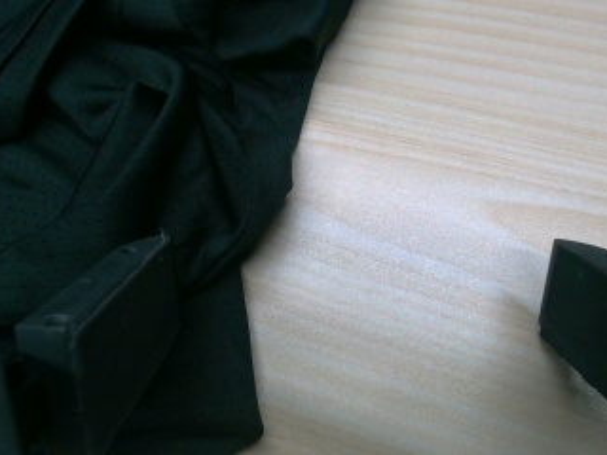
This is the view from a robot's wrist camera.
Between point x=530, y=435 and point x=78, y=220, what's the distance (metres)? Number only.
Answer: 0.129
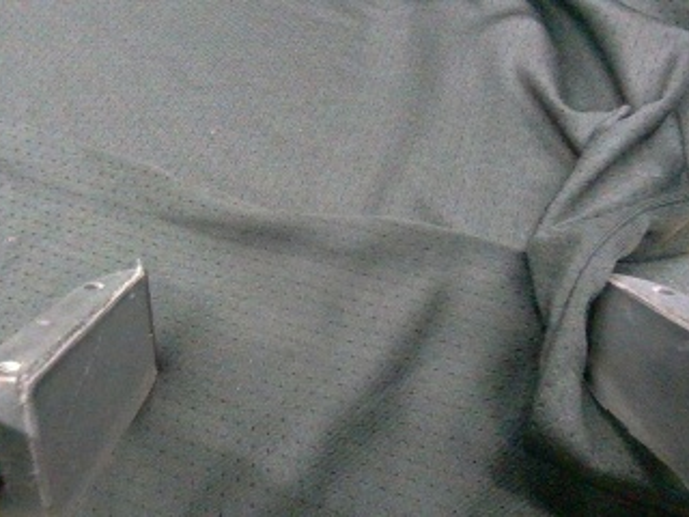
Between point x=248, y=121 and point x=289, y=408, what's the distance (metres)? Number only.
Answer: 0.089
